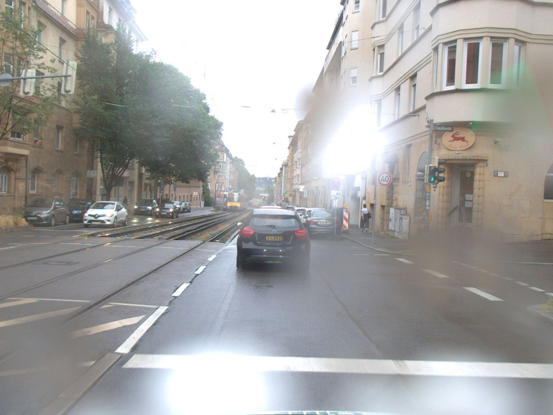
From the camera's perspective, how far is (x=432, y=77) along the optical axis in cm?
2211

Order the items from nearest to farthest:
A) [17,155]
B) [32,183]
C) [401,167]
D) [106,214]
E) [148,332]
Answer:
[148,332], [401,167], [106,214], [17,155], [32,183]

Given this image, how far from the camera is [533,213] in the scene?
67.3 ft

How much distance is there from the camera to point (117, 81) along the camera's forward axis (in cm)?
4337

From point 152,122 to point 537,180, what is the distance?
1111 inches

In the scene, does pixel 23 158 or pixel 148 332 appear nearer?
pixel 148 332

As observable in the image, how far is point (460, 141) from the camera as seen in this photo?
2073 centimetres

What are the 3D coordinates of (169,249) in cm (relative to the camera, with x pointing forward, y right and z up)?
(1752, -335, -125)

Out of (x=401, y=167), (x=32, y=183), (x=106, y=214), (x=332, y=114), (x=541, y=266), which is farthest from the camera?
(x=332, y=114)

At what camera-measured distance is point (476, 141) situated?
20.4 meters

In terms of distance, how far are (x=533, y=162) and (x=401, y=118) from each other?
9252mm

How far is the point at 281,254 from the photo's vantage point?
1262 cm

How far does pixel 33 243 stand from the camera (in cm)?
1839

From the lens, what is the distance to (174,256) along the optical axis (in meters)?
15.3

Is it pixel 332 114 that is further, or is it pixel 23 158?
pixel 332 114

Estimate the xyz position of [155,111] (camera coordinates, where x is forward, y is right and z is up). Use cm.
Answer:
(4391, -950, 715)

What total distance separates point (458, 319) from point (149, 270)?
6.89 metres

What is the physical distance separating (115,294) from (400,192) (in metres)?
21.1

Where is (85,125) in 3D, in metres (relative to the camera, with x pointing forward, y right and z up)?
(43.41, -14.72, 6.01)

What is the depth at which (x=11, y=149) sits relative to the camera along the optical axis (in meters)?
34.1

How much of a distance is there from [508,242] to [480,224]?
3.84ft

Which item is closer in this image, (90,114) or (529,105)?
(529,105)

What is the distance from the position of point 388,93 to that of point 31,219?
20875 mm
